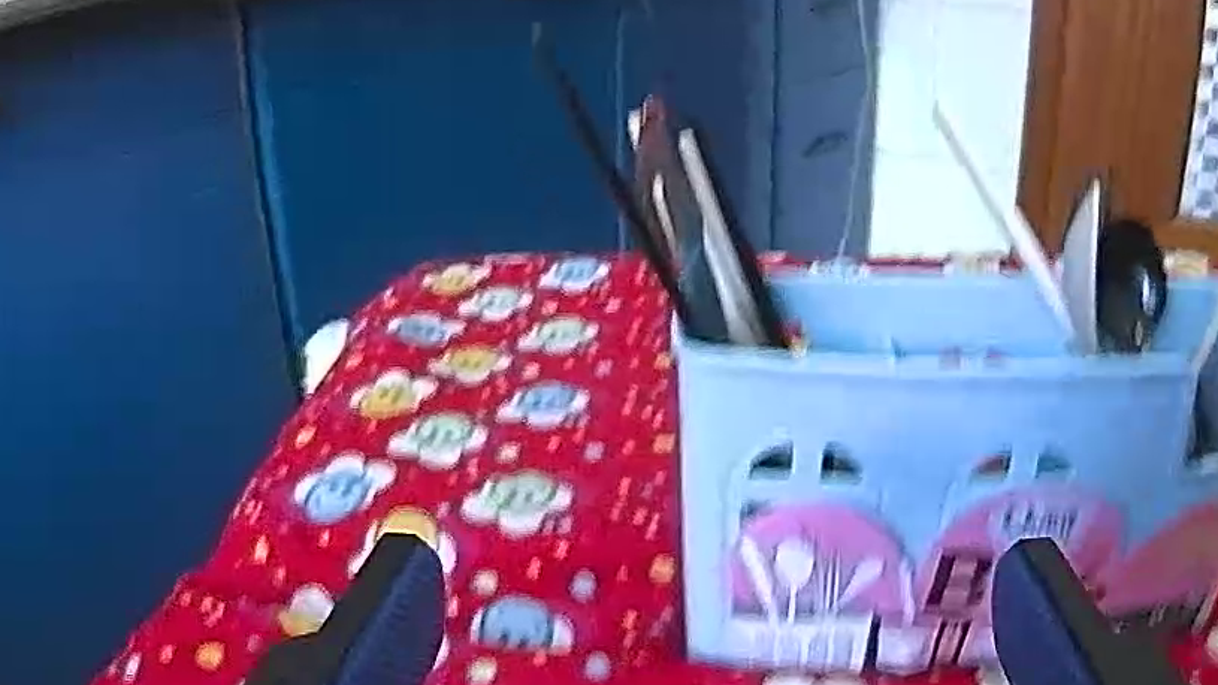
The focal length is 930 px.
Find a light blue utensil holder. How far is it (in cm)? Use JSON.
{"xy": [860, 479], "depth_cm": 24.9}
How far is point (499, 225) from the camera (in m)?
0.94
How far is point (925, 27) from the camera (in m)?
1.62
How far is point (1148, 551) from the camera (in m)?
0.26
